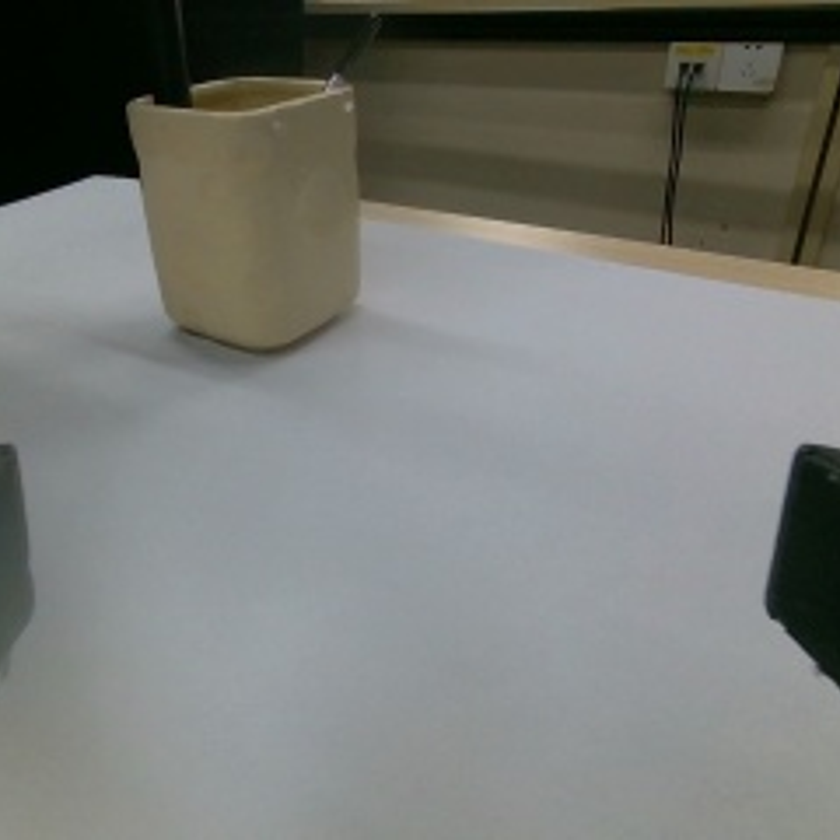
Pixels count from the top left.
Q: Is the cream square cup small enough across to fit a 200 millimeters opening? Answer yes or no.
A: yes
